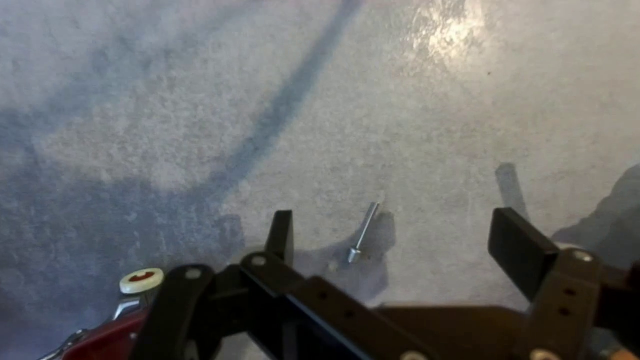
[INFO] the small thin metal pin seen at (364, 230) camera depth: 0.22 meters
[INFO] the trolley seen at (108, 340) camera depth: 0.17 meters
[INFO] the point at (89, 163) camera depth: 0.19 meters
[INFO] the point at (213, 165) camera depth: 0.20 meters
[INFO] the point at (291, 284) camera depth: 0.10 meters
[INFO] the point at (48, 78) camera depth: 0.18 meters
